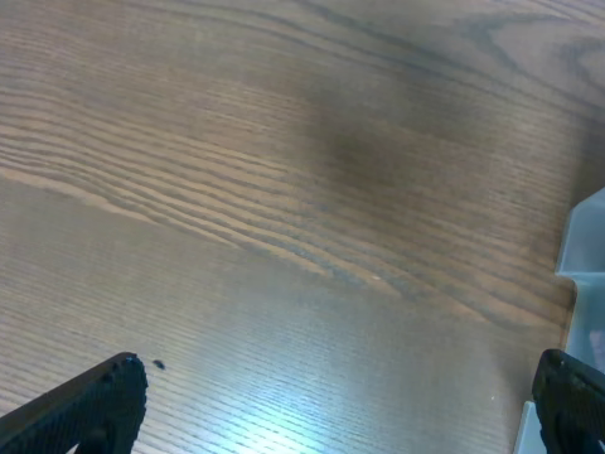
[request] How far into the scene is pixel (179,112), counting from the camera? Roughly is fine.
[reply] 38 cm.
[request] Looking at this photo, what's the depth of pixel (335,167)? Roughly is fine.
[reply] About 36 cm from the camera.
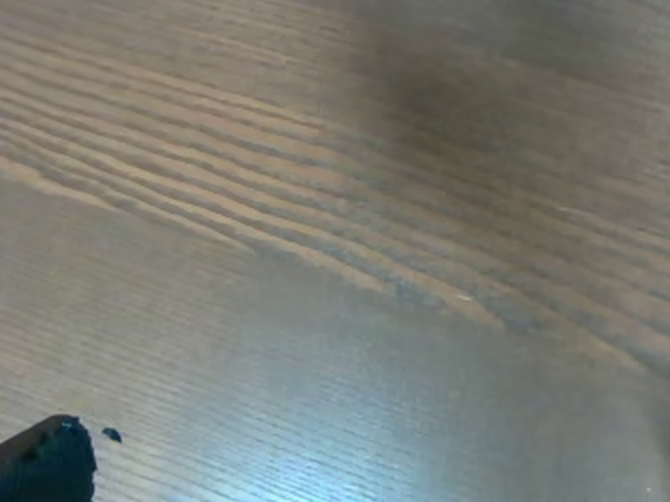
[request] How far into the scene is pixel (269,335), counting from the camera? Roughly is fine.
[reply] 35 cm.
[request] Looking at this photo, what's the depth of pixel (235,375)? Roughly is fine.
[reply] About 35 cm from the camera.
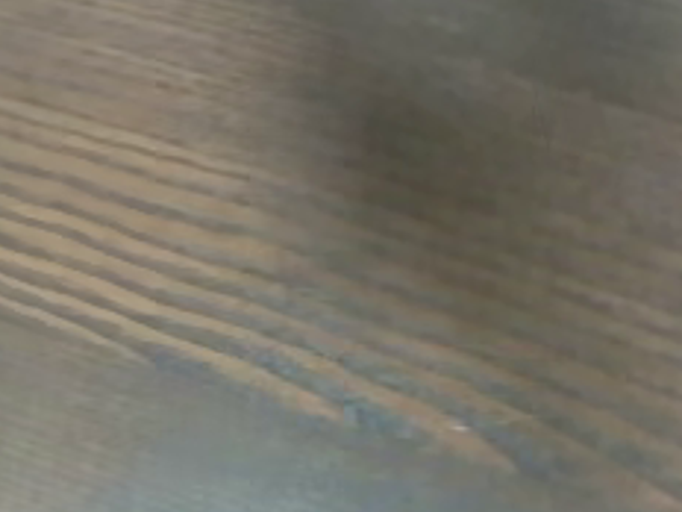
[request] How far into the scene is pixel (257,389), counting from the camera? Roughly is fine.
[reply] 34 cm.
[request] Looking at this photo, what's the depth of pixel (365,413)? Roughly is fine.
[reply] About 34 cm from the camera.
